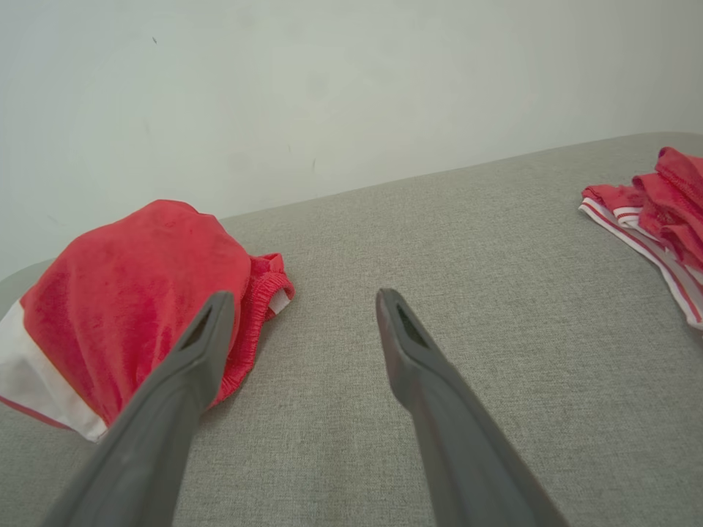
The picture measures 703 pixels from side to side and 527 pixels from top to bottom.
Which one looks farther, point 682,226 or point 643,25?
point 643,25

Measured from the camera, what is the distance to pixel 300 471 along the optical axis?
0.178 meters

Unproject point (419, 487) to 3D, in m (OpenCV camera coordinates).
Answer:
(0.032, 0.105, 0.162)

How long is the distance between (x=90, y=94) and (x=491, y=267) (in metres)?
0.677

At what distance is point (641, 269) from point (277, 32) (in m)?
0.524

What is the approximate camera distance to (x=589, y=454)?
16.0cm

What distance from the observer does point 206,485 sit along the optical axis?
17.9 cm

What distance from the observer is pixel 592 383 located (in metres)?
0.184

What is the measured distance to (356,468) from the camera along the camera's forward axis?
174 mm

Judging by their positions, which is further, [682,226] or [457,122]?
[457,122]

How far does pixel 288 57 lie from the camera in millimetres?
536

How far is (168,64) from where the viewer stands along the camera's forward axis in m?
0.544

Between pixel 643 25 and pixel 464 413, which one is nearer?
pixel 464 413

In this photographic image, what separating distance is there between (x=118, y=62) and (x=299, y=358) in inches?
23.38

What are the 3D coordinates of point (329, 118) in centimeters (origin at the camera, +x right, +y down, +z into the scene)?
(-3.5, -22.7, 57.8)

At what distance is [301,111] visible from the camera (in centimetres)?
57.3

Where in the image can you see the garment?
[140, 300]

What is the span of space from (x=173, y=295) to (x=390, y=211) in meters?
0.238
